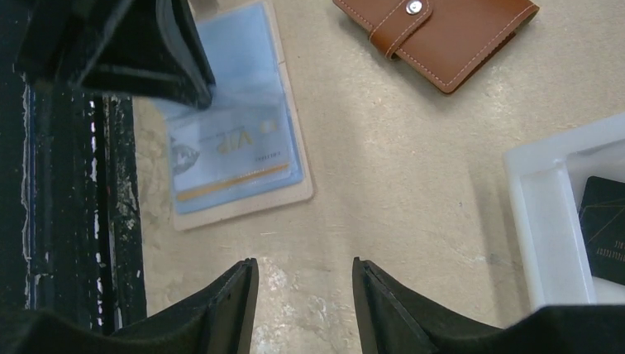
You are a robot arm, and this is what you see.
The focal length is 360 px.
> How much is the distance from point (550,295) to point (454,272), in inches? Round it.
approx. 2 inches
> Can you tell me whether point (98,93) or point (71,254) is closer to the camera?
point (98,93)
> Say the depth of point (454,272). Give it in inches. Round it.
approx. 8 inches
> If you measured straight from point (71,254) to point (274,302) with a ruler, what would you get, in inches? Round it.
approx. 7 inches
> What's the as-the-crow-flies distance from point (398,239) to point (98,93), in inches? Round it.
approx. 8 inches
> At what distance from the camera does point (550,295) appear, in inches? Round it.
approx. 7 inches
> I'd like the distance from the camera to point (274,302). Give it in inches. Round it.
approx. 9 inches
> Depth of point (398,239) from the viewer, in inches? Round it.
approx. 9 inches
